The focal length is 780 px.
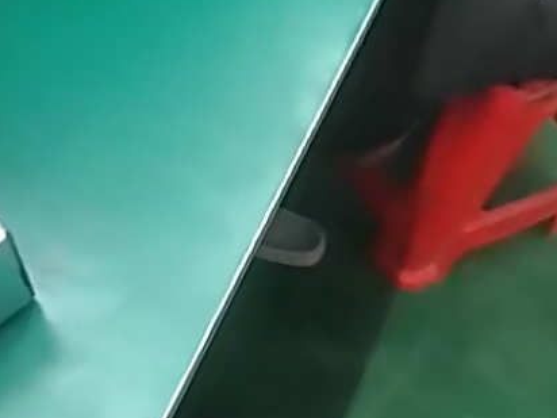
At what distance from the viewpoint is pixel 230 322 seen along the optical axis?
1009 millimetres

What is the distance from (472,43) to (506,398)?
0.606 meters

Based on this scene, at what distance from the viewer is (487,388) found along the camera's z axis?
1225mm

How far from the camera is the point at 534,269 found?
136.8cm

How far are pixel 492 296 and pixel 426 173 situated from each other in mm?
324

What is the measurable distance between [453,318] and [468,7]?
615 mm

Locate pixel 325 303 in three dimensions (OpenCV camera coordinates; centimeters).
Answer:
(6.8, 14.8, 120.7)

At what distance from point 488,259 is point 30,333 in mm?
1089

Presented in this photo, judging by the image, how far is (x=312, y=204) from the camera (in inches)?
49.42

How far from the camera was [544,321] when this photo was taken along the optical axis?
1.320 m

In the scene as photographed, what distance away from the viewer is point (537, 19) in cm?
83.0

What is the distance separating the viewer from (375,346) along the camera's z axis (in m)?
1.247

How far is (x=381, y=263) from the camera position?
1264mm

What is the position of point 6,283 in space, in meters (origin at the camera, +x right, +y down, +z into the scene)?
(-0.139, 0.038, 0.381)

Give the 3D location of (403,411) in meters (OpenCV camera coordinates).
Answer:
(0.180, 0.301, 1.156)

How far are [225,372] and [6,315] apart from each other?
0.580 metres

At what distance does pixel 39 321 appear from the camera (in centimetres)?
41.4
